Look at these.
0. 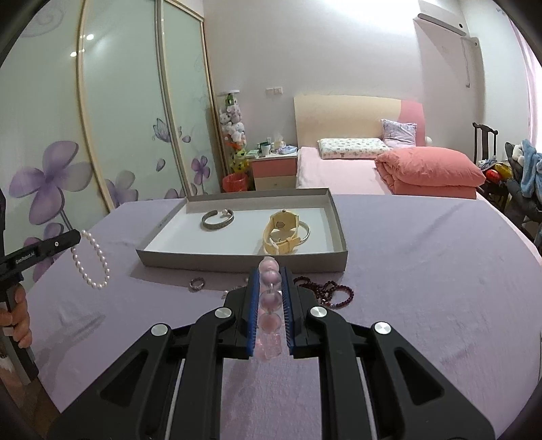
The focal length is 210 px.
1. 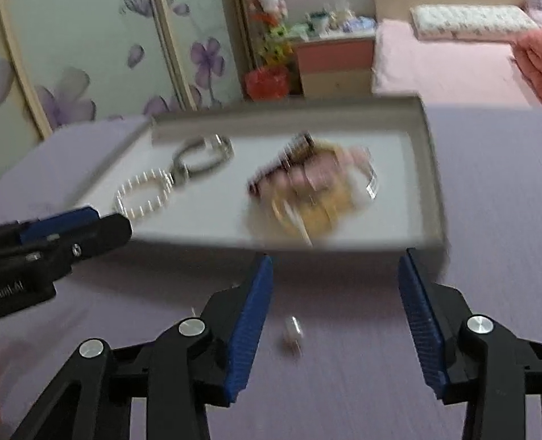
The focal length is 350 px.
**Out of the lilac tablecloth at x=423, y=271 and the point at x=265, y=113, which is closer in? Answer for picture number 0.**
the lilac tablecloth at x=423, y=271

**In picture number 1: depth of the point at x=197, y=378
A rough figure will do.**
approx. 3 inches

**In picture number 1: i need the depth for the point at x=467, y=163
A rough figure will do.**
approx. 11 inches

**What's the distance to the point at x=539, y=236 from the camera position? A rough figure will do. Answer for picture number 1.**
approx. 7 inches

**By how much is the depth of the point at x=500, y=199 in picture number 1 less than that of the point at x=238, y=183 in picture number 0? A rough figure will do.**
70 inches

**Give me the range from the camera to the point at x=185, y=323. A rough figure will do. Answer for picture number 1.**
approx. 3 inches

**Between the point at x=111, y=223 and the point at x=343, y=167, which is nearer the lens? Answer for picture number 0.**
the point at x=111, y=223

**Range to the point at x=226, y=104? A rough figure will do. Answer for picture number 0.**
approx. 74 inches

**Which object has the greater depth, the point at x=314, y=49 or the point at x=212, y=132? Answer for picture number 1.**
the point at x=314, y=49

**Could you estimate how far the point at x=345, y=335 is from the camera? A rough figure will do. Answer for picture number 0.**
approx. 2 inches

